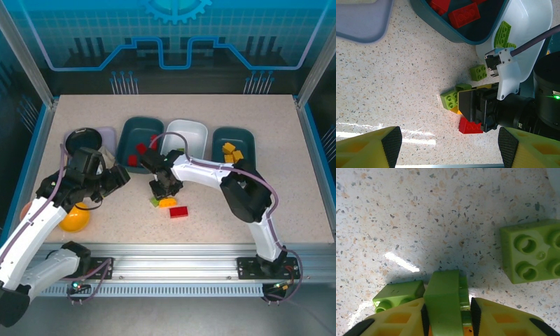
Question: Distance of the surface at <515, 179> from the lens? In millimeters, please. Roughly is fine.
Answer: 80 millimeters

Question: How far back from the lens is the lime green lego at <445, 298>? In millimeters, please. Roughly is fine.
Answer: 73 millimeters

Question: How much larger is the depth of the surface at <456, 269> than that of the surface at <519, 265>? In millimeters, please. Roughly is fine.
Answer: 25 millimeters

